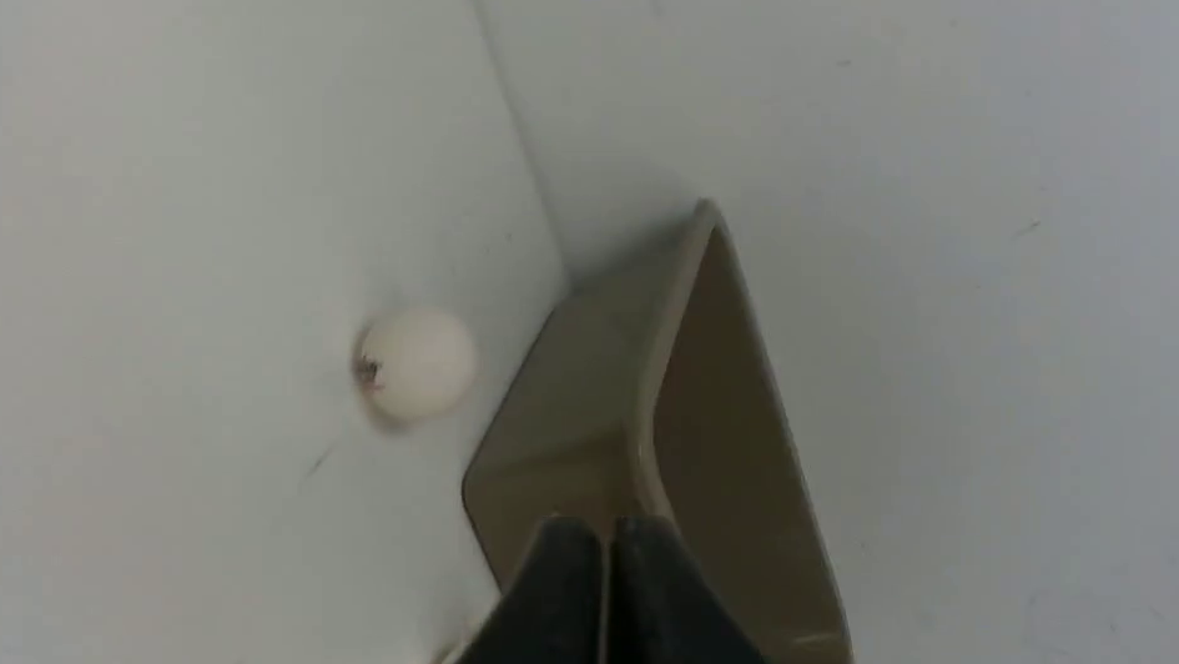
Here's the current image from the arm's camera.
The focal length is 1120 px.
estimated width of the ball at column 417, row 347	4 centimeters.
